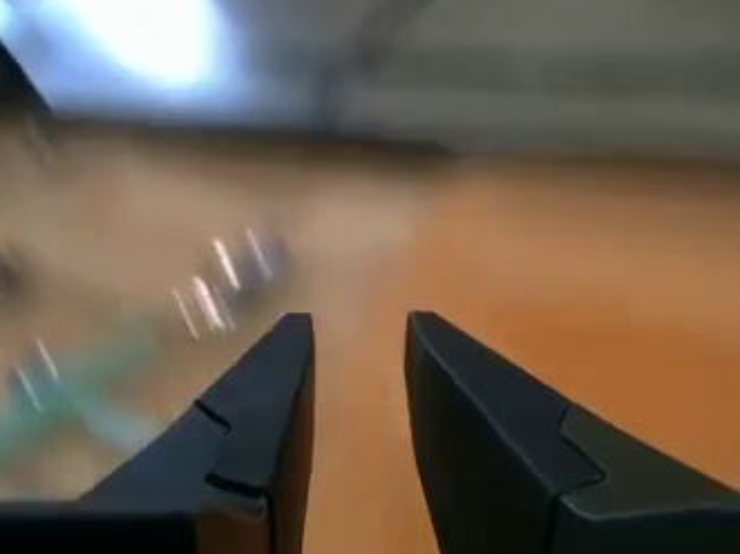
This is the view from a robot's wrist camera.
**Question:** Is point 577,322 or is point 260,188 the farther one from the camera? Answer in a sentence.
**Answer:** Point 260,188 sits farther back.

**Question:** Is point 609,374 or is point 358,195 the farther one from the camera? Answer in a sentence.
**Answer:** Point 358,195 sits farther back.

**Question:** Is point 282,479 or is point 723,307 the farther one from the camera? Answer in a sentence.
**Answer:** Point 723,307 sits farther back.

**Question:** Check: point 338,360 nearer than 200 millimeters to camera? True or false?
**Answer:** false

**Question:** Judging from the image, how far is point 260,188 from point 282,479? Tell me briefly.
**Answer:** About 336 millimeters.

